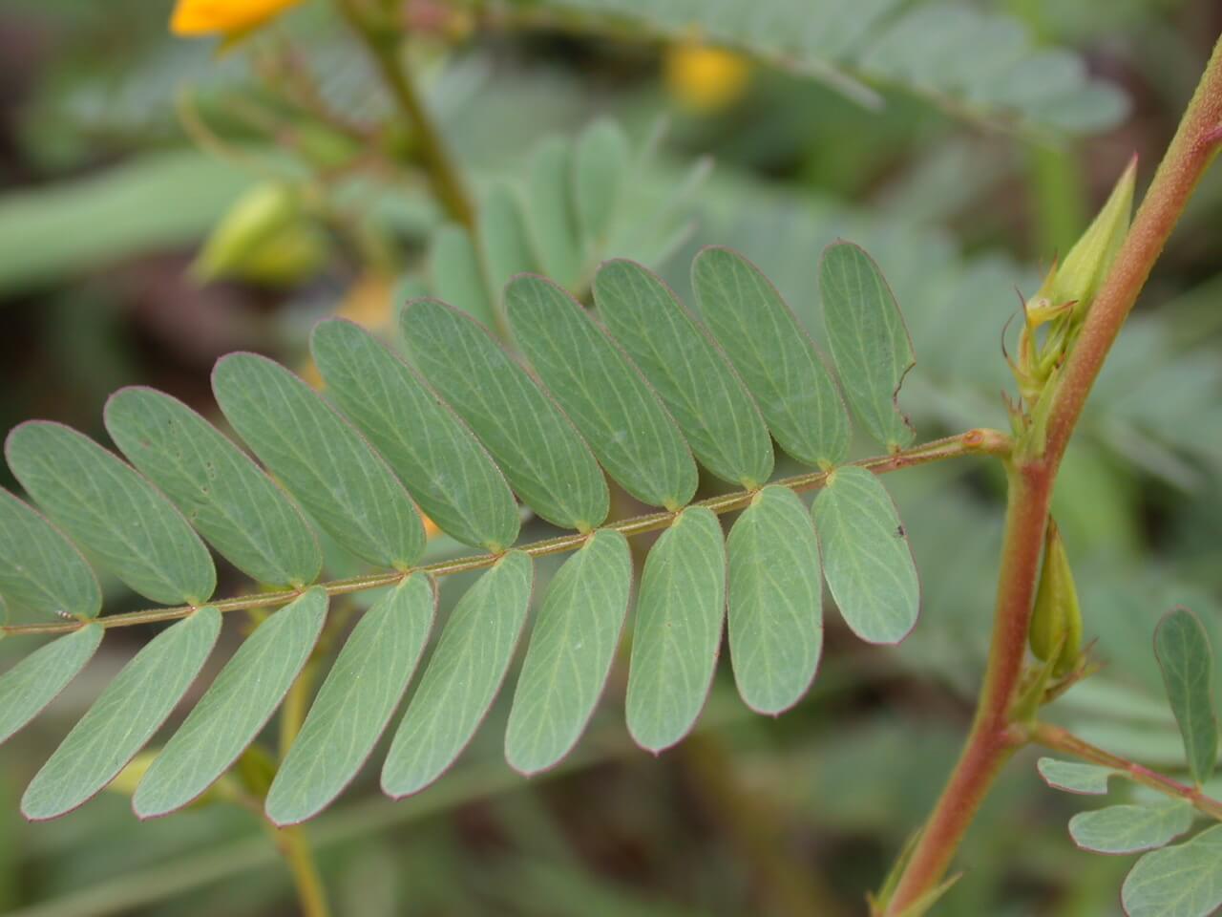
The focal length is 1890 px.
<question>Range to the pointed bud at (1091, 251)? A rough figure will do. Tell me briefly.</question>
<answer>About 4 inches from the camera.</answer>
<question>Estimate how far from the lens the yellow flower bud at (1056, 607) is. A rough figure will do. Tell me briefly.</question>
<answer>That's 4 inches.</answer>
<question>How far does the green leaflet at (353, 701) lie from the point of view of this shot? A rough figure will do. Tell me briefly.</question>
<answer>Looks like 4 inches.</answer>
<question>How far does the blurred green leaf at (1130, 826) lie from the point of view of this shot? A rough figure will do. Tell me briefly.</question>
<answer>About 4 inches.</answer>
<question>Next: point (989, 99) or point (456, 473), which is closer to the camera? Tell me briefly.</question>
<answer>Pretty sure it's point (456, 473).</answer>
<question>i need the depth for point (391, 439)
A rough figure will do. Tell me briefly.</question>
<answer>Estimated at 4 inches.</answer>
